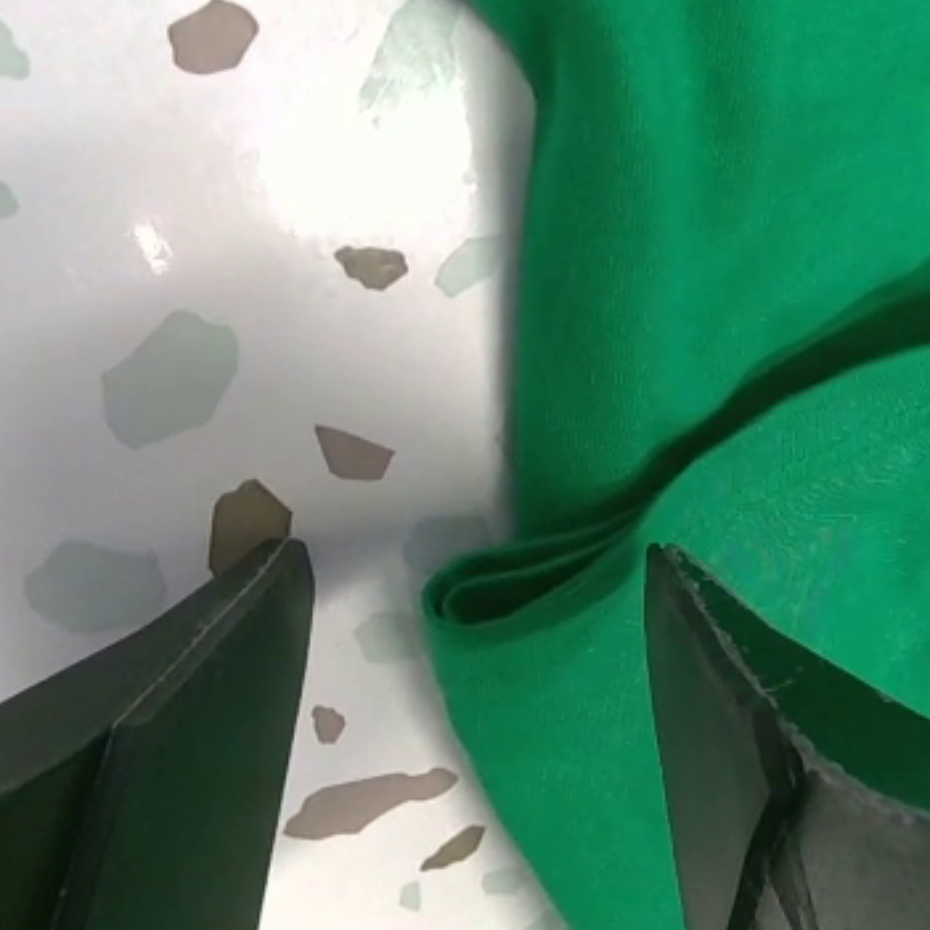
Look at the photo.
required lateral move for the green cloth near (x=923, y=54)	Right.
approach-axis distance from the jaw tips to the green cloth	5.6 centimeters.
